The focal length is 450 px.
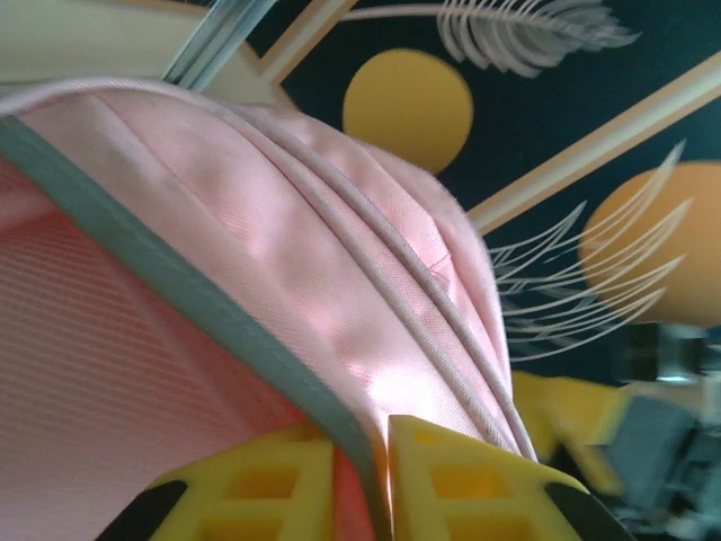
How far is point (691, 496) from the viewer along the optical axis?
232 mm

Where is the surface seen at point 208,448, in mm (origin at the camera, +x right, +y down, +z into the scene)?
(-41, 48, 120)

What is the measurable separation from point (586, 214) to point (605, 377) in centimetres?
25.5

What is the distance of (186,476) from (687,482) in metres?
0.272

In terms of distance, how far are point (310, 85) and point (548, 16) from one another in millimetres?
314

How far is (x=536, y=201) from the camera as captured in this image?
595 mm

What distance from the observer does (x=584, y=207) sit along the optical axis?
1.895ft

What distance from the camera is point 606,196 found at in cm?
56.3

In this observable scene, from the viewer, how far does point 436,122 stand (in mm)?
600

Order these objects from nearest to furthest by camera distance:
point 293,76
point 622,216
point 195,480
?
1. point 195,480
2. point 622,216
3. point 293,76

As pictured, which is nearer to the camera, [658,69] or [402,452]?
[402,452]

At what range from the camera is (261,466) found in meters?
0.071

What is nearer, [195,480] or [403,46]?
[195,480]

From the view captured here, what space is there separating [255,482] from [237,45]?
2.266 feet

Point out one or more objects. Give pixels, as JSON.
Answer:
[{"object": "pink fabric", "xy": [281, 225]}]

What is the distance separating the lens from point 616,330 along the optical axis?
0.627 metres

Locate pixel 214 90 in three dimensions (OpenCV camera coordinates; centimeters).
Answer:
(-22.0, -27.9, 67.8)

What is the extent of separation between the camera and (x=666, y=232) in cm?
55.5
